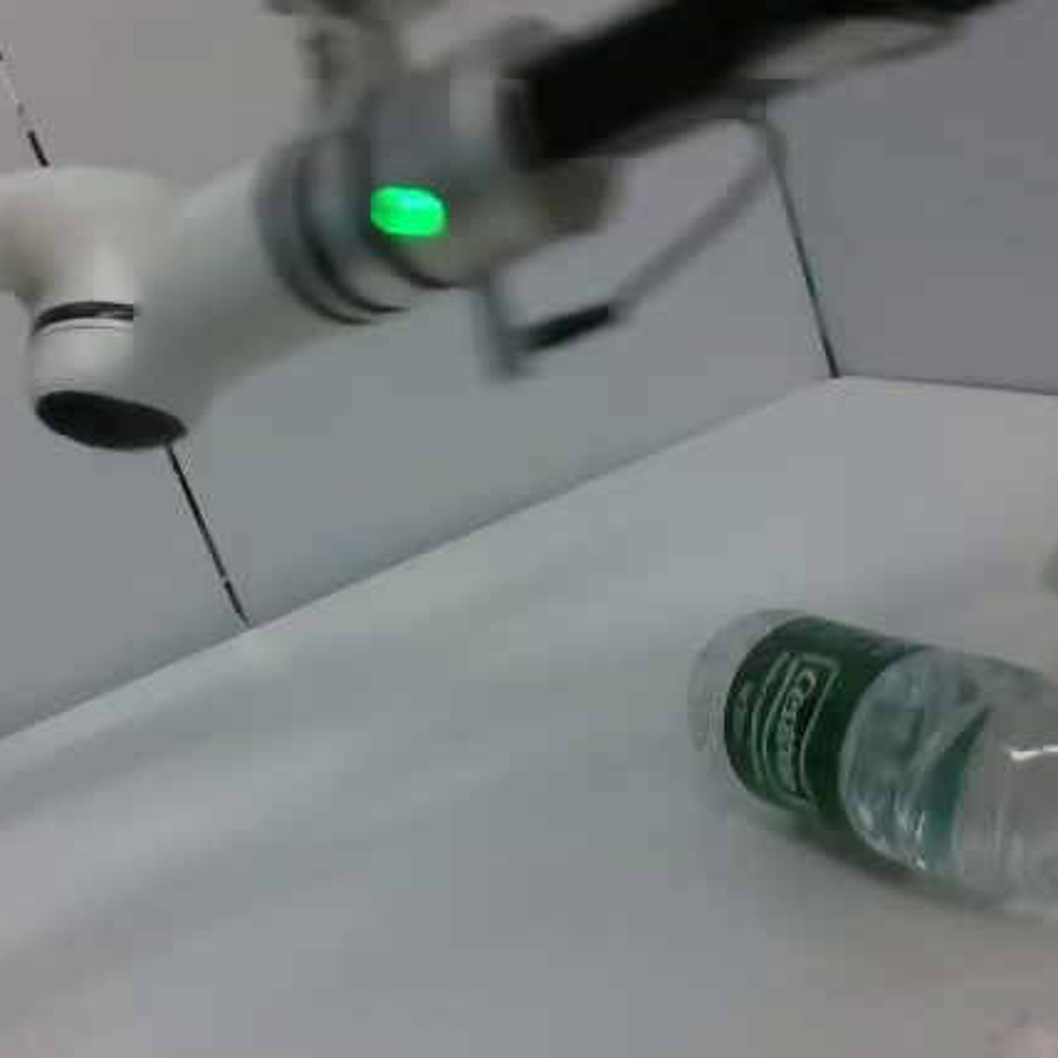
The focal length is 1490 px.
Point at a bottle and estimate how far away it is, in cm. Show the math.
Location: (970, 767)
Edges: (937, 876), (1013, 667)
Size in pixels = sqrt((1013 - 937)^2 + (876 - 667)^2) = 222 px
Real size ≈ 5.9 cm
Depth = focal length * real size / size in pixels = 1490 * 5.9 / 222 = 39.6 cm
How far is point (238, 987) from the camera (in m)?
0.495
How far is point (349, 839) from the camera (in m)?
0.572
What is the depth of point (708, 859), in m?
0.467
